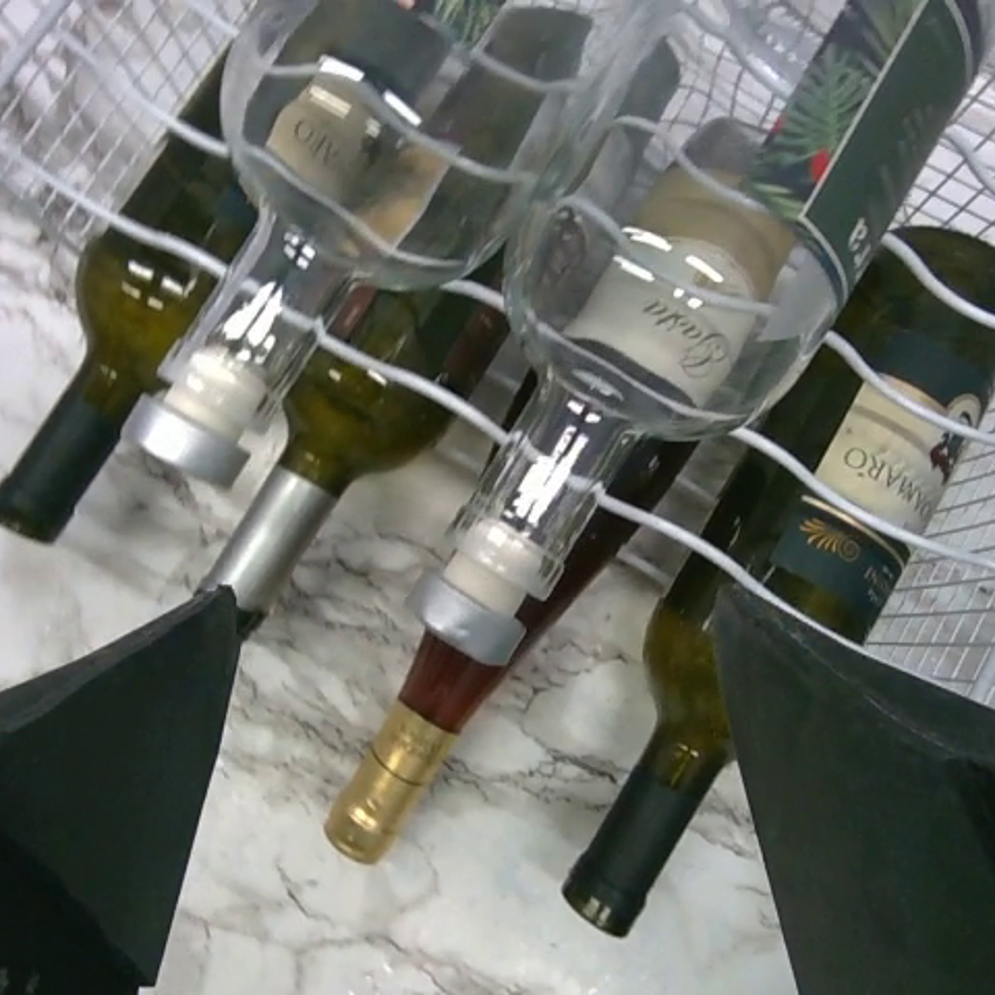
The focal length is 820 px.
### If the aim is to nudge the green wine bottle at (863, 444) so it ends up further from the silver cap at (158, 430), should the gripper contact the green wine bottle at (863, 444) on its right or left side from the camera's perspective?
left

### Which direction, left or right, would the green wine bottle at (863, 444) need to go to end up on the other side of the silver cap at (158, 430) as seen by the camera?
left

